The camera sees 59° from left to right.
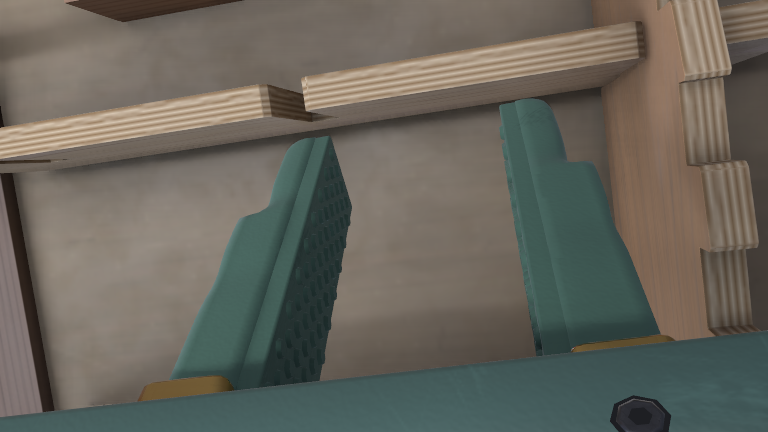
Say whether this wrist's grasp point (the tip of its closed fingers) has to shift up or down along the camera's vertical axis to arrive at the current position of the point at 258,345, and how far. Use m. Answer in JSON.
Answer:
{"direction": "down", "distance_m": 0.032}

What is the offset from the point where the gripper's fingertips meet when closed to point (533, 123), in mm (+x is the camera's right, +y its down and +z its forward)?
(21, -5, -21)

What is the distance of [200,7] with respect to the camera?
0.356 meters

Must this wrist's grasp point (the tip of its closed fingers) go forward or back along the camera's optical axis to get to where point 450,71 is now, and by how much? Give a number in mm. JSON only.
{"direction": "forward", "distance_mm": 79}

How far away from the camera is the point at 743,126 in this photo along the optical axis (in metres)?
0.318

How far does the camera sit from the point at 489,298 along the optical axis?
346 mm

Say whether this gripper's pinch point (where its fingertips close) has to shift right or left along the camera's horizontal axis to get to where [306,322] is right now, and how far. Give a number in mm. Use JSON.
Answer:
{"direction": "left", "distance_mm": 21}

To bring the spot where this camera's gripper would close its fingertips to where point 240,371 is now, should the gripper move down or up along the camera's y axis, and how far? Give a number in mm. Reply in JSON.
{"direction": "down", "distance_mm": 34}

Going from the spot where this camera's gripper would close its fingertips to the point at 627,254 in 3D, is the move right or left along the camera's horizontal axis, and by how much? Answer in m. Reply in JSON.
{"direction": "right", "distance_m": 0.025}

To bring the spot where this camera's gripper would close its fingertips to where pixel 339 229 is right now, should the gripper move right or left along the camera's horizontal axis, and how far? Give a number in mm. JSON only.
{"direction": "left", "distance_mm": 18}

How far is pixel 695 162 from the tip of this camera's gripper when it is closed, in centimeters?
8.8

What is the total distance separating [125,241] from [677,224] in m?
0.291

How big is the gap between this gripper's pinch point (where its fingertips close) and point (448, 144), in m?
0.193

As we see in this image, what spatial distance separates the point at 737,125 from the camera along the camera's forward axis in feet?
1.044

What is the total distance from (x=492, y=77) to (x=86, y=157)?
7.91 inches

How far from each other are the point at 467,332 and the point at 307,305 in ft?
0.807

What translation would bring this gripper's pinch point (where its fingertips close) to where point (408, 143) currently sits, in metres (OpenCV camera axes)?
(0.004, -0.024, 0.194)

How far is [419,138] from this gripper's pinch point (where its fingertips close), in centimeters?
19.5

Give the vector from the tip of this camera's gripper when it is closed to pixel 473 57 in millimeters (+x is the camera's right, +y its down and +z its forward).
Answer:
(22, -41, 77)

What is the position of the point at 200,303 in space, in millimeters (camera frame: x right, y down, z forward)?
(-102, 49, 374)
